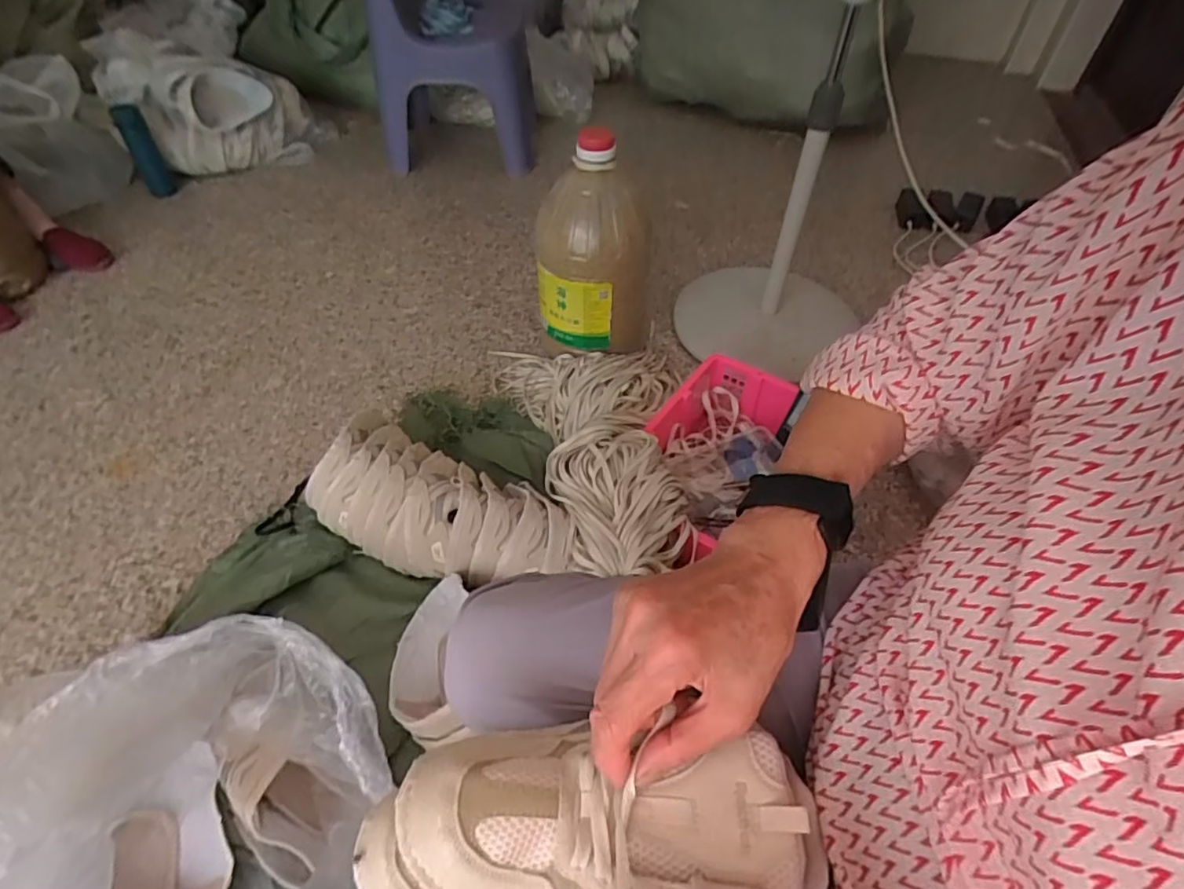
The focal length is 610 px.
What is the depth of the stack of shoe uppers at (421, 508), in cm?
87.2
